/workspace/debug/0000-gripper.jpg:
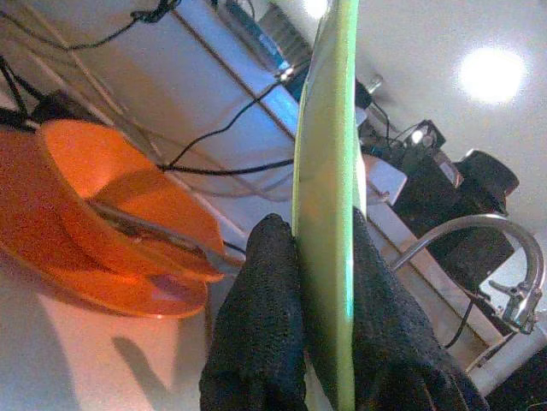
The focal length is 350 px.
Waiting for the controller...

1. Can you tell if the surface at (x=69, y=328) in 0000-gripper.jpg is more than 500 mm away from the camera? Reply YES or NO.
NO
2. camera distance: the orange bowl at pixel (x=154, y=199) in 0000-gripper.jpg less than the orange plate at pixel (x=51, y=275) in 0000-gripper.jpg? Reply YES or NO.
NO
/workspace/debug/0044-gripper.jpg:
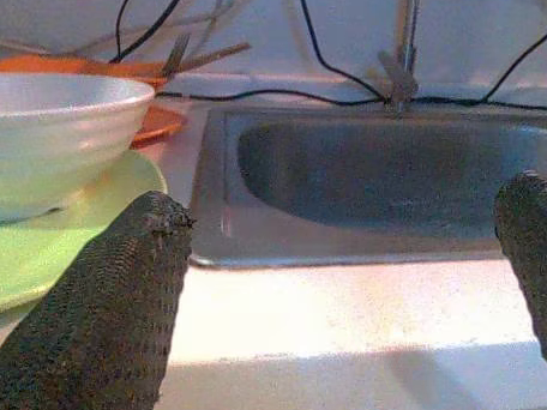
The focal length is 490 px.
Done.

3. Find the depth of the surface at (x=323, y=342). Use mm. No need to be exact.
about 190 mm
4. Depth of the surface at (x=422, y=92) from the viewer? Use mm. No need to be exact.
about 689 mm
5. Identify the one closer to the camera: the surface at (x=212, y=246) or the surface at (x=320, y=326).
the surface at (x=320, y=326)
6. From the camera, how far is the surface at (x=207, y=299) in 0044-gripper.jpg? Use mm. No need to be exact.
about 217 mm
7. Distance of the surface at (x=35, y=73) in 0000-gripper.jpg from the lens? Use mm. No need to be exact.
about 403 mm
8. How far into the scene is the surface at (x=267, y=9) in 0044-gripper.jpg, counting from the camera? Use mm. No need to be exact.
about 618 mm
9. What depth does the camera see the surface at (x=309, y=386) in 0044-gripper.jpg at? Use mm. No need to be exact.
about 186 mm
